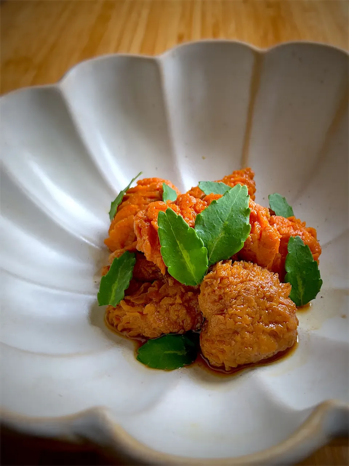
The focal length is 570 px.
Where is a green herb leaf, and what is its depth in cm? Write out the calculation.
Location: (225, 225)
Edges: (209, 264), (240, 184)
Size in pixels = √((240 − 209)² + (264 − 184)²) = 86 px
Physical size ≈ 3.5 cm
Depth = focal length × physical size / size in pixels = 570 × 3.5 / 86 = 23.2 cm
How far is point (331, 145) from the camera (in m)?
0.295
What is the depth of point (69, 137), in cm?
30.2
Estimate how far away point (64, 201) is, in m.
0.295
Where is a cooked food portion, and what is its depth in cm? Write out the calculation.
Location: (205, 271)
Edges: (110, 261), (321, 283)
Size in pixels = √((321 − 110)² + (283 − 261)²) = 212 px
Physical size ≈ 8.7 cm
Depth = focal length × physical size / size in pixels = 570 × 8.7 / 212 = 23.4 cm
